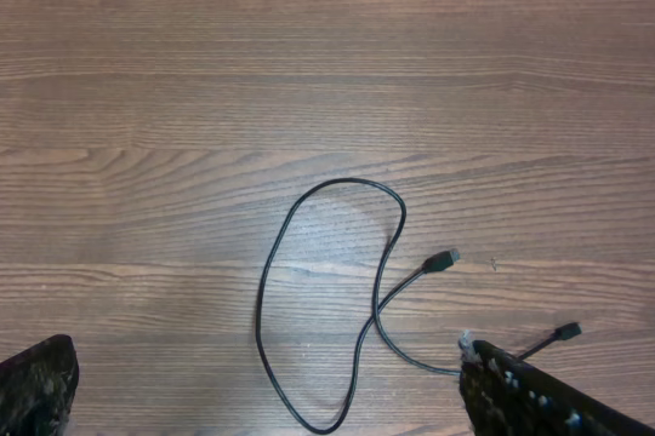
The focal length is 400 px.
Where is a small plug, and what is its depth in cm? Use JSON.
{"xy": [443, 259], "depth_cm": 41.5}
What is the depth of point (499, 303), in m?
0.415
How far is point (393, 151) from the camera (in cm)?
43.9
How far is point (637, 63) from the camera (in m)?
0.474
